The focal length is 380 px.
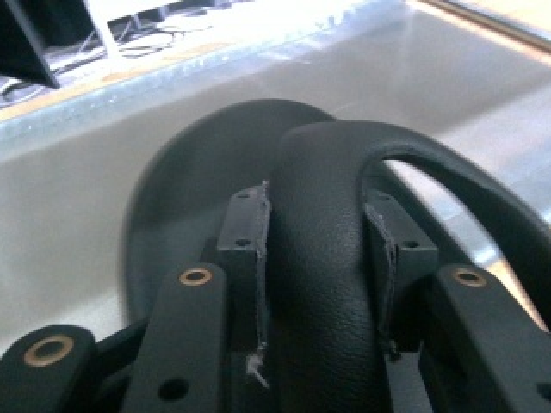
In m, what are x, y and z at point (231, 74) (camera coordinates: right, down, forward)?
(-0.036, -0.108, 0.305)

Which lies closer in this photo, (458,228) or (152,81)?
(458,228)

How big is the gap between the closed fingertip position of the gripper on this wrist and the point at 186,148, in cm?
14.0

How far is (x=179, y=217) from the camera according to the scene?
0.196m

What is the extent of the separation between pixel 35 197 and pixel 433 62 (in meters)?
0.295

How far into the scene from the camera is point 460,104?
0.249 meters

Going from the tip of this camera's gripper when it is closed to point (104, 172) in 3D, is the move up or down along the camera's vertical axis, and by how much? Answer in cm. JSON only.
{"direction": "up", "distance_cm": 2.9}

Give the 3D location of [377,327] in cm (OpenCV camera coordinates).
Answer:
(2.2, 2.6, 7.9)

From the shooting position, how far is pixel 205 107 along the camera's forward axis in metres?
0.277

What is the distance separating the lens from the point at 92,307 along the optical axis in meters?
0.174

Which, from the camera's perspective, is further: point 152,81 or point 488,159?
point 152,81

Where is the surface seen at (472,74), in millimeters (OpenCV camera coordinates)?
(143, -96, 270)

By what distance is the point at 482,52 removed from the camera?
0.947 feet

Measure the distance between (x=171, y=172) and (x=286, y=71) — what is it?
140 mm

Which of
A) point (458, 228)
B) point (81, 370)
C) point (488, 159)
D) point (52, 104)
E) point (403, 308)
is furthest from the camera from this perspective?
point (52, 104)

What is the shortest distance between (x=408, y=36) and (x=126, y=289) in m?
0.296

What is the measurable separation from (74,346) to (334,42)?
1.064 feet

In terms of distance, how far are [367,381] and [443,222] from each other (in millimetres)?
140

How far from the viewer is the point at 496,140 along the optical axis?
22.2 cm

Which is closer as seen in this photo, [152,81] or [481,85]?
[481,85]

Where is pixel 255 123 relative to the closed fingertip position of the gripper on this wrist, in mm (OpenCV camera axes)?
(-22, -61, 128)

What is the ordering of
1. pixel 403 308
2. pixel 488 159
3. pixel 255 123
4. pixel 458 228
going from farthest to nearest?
pixel 255 123, pixel 488 159, pixel 458 228, pixel 403 308

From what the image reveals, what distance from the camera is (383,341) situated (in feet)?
0.257

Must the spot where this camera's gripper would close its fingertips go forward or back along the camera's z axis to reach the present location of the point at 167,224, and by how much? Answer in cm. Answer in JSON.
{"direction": "forward", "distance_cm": 8.1}

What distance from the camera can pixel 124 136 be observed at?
10.37 inches

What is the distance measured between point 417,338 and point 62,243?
0.630 ft

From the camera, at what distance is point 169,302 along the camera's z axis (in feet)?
0.214
